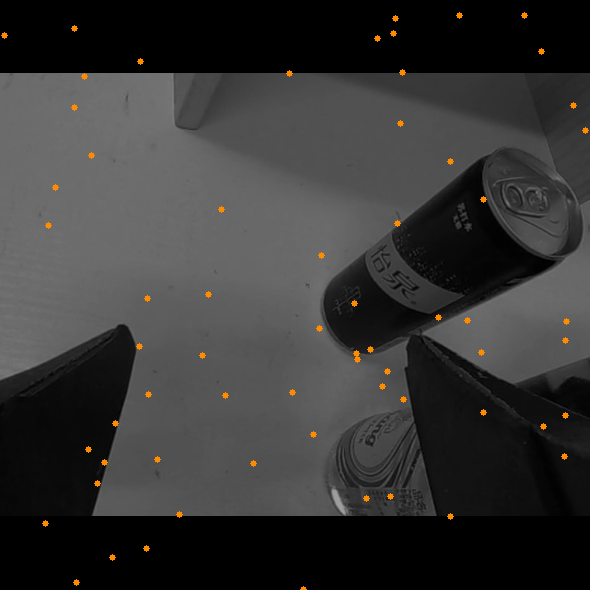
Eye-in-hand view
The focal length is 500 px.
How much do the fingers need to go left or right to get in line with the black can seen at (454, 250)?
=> right 76 millimetres
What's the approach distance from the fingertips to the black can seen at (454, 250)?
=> about 65 millimetres
